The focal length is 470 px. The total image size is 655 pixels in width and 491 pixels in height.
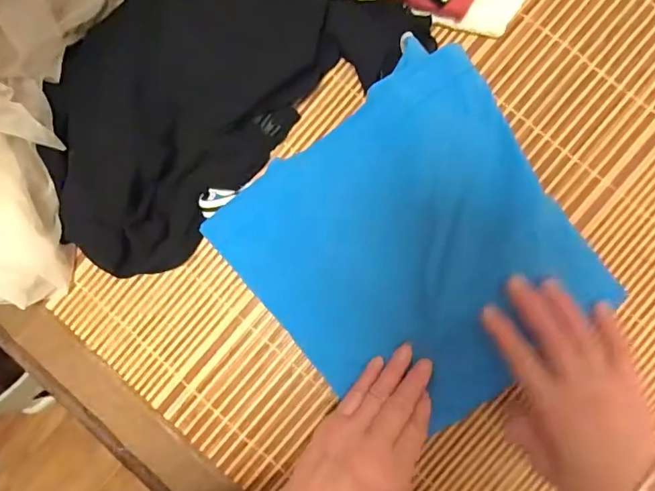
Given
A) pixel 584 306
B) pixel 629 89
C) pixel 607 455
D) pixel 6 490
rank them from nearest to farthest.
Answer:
pixel 607 455
pixel 584 306
pixel 629 89
pixel 6 490

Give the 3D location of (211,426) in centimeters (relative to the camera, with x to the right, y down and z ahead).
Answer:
(-9.9, 15.4, 40.3)

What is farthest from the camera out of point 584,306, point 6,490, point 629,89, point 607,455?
point 6,490

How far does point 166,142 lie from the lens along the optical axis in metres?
0.383

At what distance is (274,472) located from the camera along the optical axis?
39.8 centimetres

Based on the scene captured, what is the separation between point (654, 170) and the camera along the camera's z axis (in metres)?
0.381

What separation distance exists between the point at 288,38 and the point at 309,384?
0.951 feet

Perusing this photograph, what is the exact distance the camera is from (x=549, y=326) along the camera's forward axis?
0.333 metres

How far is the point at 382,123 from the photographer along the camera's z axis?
375 mm

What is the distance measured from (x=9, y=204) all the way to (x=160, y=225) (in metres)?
0.115

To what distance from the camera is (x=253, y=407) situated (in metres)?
0.402

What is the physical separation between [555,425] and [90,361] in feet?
1.224

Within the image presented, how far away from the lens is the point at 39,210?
1.282 feet

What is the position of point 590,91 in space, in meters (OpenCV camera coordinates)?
(0.222, -0.130, 0.389)

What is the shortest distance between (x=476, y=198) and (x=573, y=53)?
157 millimetres

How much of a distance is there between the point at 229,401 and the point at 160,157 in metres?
0.212

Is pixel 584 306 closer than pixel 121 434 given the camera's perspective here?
Yes

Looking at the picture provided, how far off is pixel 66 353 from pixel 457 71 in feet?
1.330

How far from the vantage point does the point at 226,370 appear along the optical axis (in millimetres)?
408

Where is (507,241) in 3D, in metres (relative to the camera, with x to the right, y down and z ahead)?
(0.140, -0.003, 0.361)

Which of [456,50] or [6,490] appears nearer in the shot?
[456,50]

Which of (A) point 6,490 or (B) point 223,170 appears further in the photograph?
(A) point 6,490

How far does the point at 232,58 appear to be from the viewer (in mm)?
384
